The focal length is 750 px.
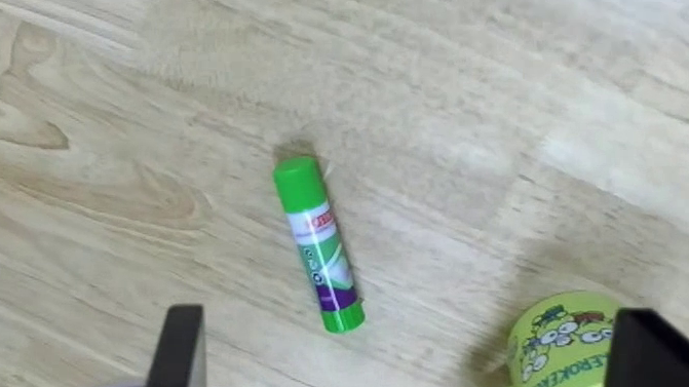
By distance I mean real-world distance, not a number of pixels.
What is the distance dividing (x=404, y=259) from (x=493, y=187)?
68 millimetres

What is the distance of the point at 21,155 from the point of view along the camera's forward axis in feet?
1.462

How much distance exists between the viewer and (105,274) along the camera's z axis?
47.2 centimetres

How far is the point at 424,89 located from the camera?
425mm

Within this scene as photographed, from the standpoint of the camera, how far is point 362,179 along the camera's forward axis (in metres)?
0.444

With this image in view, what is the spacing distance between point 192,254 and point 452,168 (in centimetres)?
16.6

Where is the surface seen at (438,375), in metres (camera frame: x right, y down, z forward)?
(0.061, 0.118, 0.489)

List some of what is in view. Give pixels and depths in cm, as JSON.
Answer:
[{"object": "table", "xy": [71, 127], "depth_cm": 43.8}]

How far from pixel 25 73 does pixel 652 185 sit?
36.2 centimetres

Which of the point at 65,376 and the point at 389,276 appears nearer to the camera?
the point at 389,276

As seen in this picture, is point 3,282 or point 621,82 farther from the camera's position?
point 3,282

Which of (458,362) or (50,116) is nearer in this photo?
(50,116)

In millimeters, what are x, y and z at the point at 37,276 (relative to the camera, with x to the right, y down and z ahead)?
(-201, 54, 474)

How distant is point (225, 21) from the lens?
16.35 inches

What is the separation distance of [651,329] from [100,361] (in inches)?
16.62

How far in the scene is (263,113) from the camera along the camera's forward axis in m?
0.432

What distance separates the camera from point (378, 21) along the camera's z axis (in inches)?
16.28

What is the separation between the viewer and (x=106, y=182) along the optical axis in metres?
0.450
